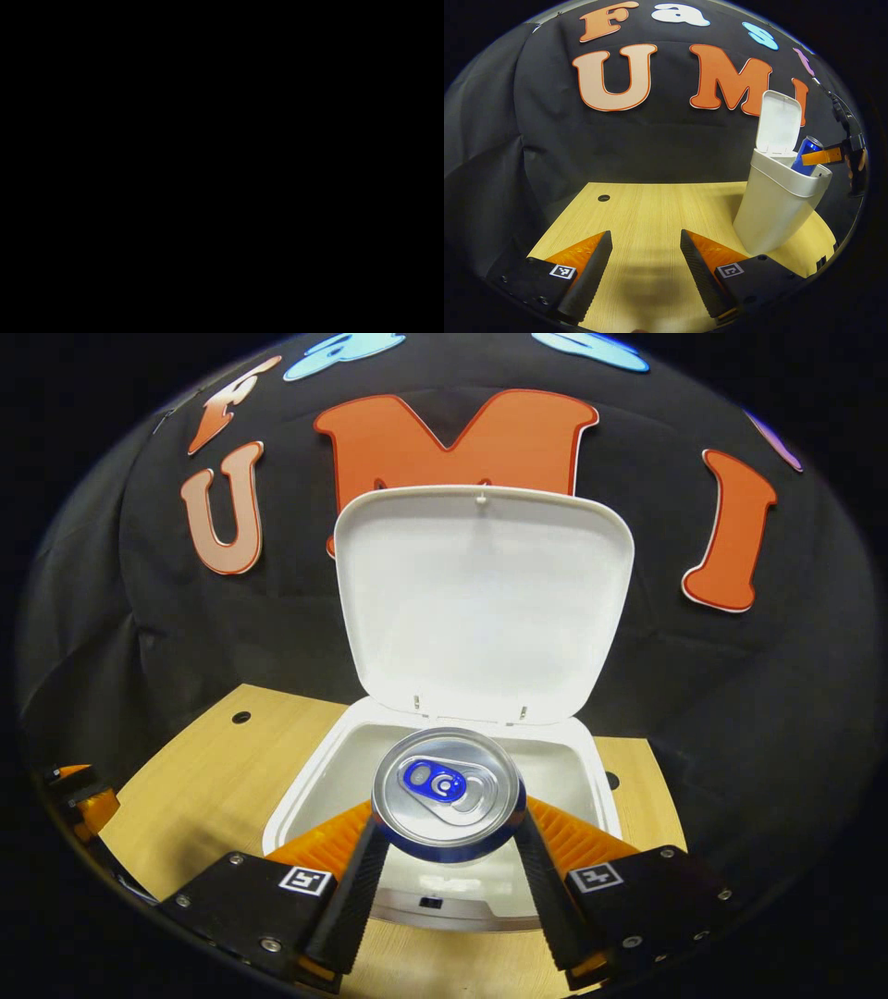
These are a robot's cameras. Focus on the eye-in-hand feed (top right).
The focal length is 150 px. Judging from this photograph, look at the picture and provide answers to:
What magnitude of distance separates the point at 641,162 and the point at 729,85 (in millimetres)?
472

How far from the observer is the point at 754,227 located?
29.8 cm

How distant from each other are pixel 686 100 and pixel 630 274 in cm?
58.4

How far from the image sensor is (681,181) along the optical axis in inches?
25.11

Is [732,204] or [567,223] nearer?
[567,223]

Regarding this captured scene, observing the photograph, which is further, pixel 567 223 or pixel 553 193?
pixel 553 193

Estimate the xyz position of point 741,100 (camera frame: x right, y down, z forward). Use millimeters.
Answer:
(291, -275, 454)

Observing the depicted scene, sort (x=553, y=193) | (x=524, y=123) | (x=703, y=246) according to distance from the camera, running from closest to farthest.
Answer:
(x=703, y=246) → (x=524, y=123) → (x=553, y=193)

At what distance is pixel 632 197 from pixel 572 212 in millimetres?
235

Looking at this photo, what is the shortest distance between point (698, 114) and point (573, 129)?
460 mm

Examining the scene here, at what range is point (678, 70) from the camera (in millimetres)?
391

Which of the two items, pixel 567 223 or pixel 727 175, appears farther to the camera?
pixel 727 175

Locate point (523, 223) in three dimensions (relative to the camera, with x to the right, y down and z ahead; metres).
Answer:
(-0.560, 0.263, 0.339)

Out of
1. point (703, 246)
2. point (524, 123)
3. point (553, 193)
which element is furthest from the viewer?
point (553, 193)

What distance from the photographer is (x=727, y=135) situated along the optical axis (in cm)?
53.4

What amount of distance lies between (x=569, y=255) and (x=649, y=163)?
1.664ft

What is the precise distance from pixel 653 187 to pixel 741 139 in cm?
43.4

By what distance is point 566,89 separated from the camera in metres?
0.368

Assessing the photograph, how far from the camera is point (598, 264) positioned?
0.272 feet

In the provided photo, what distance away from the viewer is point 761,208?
0.281m

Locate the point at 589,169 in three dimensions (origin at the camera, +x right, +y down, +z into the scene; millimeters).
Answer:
(-319, 13, 558)

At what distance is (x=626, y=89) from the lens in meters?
0.411

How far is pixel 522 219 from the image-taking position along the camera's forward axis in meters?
0.341
